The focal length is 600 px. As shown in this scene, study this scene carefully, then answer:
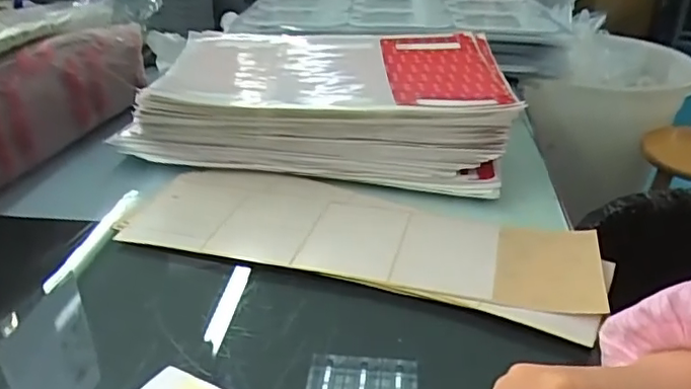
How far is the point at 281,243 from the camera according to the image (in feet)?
1.420

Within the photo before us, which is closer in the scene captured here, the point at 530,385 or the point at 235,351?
the point at 530,385

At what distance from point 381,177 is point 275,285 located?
5.94 inches

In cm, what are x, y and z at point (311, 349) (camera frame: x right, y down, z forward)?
(-2.0, 9.1, 35.0)

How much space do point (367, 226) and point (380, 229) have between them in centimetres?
1.2

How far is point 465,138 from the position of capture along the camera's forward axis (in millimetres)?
488

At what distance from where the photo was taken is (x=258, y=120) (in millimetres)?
489

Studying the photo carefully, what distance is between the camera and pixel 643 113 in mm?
1474

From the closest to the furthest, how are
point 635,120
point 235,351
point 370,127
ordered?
point 235,351 < point 370,127 < point 635,120

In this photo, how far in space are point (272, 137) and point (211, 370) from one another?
0.749 ft

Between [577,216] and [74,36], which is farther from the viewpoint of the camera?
[577,216]

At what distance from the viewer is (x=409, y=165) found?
497 millimetres

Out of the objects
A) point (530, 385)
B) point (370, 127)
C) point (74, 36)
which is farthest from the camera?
point (74, 36)

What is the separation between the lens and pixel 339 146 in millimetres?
501

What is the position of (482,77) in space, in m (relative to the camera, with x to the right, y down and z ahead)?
(0.129, -0.110, 0.563)

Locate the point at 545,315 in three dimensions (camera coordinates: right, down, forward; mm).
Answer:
(121, 73, 364)

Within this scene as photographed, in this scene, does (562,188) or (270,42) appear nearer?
(270,42)

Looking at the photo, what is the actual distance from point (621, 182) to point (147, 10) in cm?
131.6

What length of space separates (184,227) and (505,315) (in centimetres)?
23.9

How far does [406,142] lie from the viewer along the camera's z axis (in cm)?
49.2

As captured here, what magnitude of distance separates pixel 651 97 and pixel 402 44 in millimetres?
1076

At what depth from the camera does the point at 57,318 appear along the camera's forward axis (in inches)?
46.66

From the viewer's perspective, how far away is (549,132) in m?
1.364
